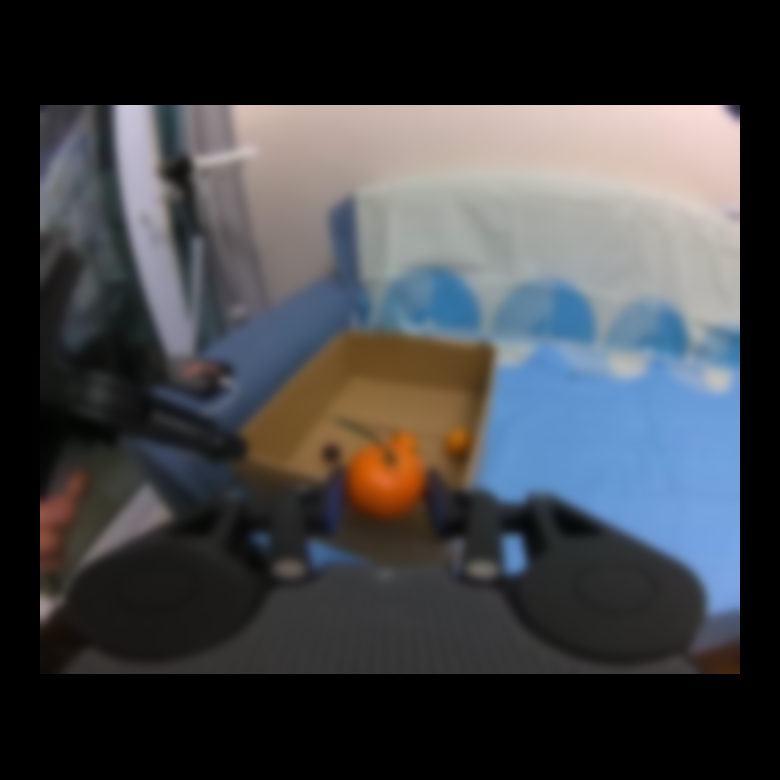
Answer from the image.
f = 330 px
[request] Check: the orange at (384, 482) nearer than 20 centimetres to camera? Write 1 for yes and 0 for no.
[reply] 1
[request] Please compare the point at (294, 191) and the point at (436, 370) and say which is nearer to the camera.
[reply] point at (436, 370)
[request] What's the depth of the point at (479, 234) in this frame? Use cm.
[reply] 68.3
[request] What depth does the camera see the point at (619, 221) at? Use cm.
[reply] 54.9
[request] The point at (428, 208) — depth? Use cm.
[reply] 69.6
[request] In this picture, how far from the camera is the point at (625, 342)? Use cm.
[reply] 65.5
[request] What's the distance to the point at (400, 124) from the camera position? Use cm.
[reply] 70.2
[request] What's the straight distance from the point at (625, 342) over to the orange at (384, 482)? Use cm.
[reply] 81.8
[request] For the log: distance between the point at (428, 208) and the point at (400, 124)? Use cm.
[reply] 33.4
